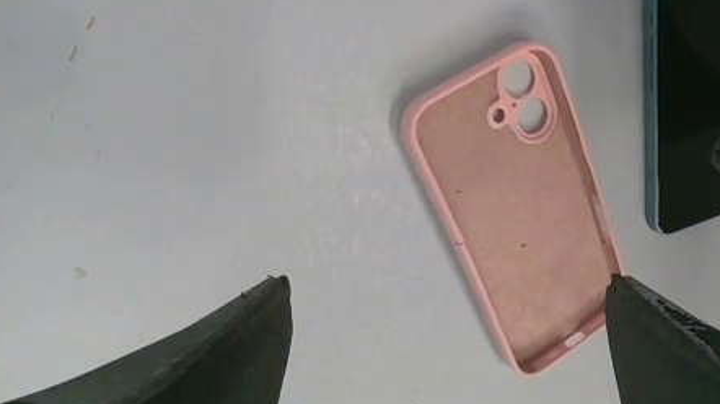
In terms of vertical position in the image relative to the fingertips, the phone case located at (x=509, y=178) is further up.
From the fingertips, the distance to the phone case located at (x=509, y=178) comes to 144 mm.
